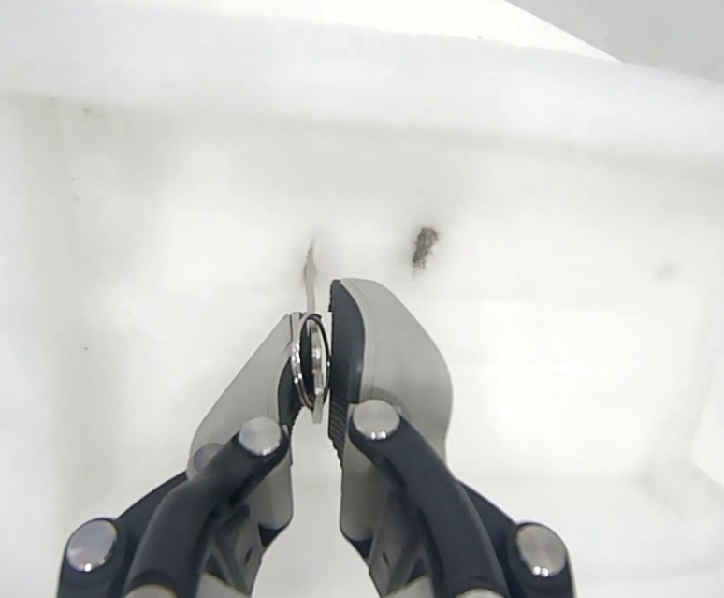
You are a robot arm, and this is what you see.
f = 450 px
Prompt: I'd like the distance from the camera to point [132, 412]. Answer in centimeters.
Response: approximately 16.4 centimeters

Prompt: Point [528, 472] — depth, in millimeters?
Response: approximately 193 millimeters

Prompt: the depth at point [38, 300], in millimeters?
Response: approximately 152 millimeters

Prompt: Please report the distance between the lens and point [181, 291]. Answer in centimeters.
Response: approximately 15.2 centimeters

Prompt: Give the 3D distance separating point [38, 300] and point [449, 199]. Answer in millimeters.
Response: approximately 151 millimeters

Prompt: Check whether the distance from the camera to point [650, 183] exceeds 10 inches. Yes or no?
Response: no

